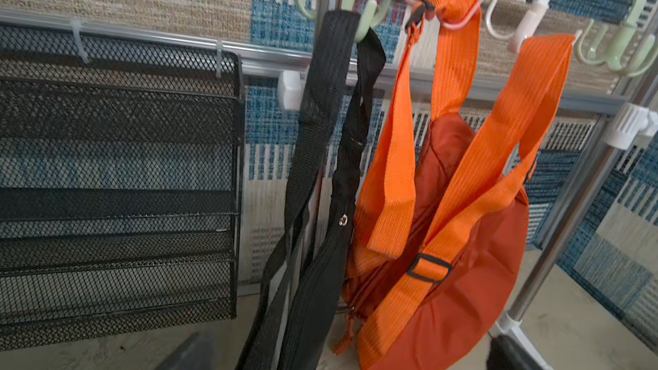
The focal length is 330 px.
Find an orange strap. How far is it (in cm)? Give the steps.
Location: (480, 191)
Edge pixels: (397, 337), (568, 35)
Size in pixels = sqrt((568 - 397)^2 + (337 - 35)^2) = 347 px
True size ≈ 33.5 cm
Distance = focal length * true size / size in pixels = 330 * 33.5 / 347 = 31.9 cm
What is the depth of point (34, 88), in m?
0.338
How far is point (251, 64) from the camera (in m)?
0.393
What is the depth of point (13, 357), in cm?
42.4
